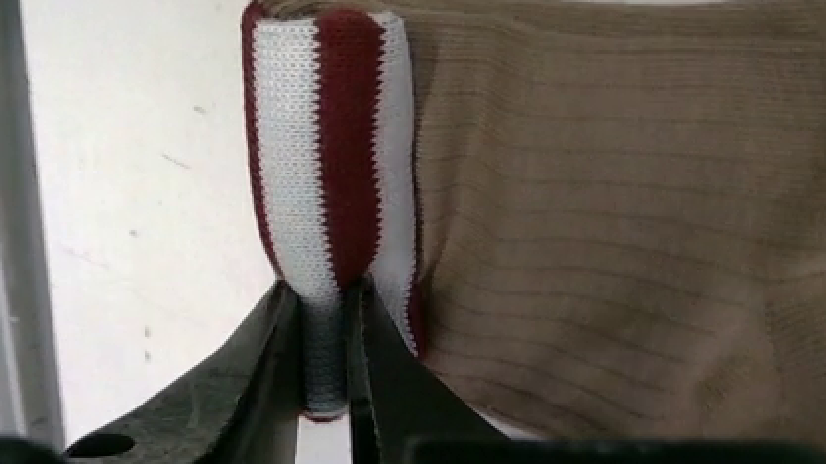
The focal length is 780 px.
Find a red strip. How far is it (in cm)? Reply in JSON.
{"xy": [347, 32], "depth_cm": 12.0}
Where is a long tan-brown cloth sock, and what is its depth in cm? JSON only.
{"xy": [696, 215], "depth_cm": 12.7}
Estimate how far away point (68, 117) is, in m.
0.18
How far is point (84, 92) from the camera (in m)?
0.18
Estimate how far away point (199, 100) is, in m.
0.17
